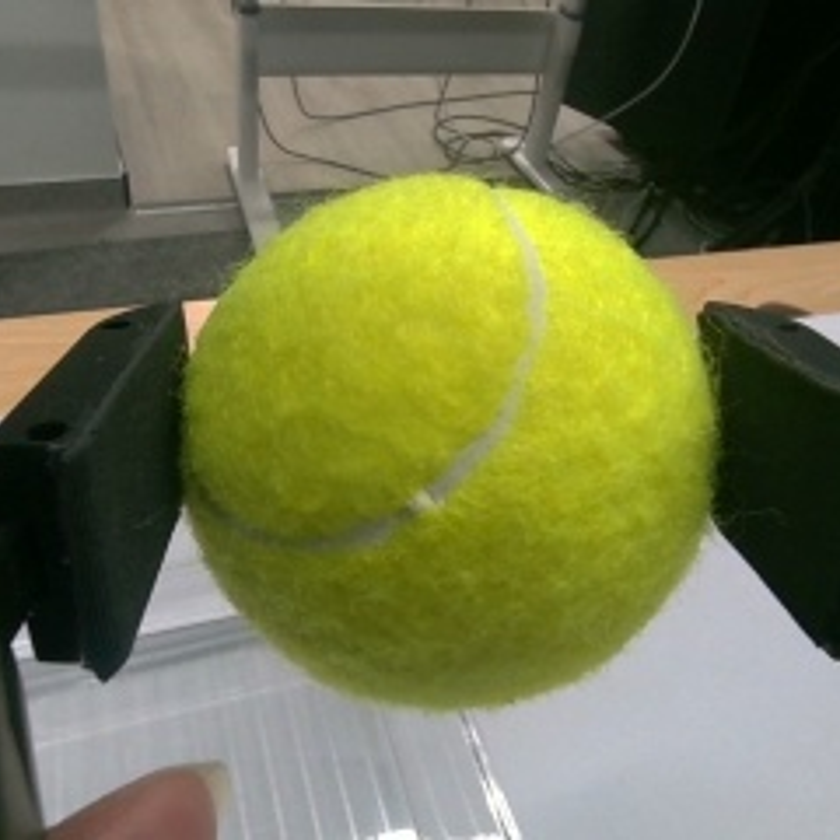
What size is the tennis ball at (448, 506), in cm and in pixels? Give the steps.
Real size ≈ 6.5 cm
Edge pixels: (448, 176), (448, 705)
Size in pixels = 705 - 176 = 529 px
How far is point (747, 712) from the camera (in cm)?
27.3
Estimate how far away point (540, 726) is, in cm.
26.1
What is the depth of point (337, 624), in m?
0.09
